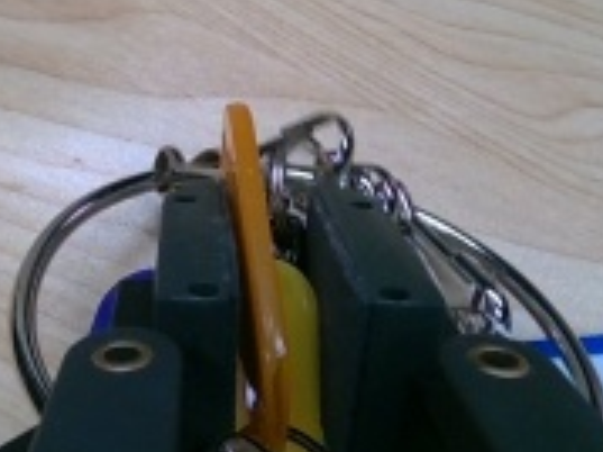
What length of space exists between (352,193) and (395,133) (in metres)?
0.056

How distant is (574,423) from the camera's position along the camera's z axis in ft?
0.216

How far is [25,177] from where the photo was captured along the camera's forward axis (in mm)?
143

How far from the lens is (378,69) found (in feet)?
0.547

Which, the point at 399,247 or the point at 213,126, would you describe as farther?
the point at 213,126

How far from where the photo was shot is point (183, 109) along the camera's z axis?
15.5cm

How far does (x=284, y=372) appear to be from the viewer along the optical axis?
89 mm

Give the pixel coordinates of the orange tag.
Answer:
(250, 271)

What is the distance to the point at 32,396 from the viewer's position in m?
0.123

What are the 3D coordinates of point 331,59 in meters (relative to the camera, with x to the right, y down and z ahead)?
(0.006, -0.037, 0.166)

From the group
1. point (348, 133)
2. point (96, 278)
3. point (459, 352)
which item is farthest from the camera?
point (348, 133)

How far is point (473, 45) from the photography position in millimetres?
173

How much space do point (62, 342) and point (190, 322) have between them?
0.205ft

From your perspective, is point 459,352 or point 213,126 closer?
point 459,352

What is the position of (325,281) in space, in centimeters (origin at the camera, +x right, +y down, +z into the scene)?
(0.3, 0.7, 9.3)

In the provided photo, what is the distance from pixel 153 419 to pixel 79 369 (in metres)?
0.011

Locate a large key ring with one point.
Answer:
(38, 268)

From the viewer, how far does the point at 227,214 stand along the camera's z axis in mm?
99

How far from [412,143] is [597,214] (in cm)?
4.0
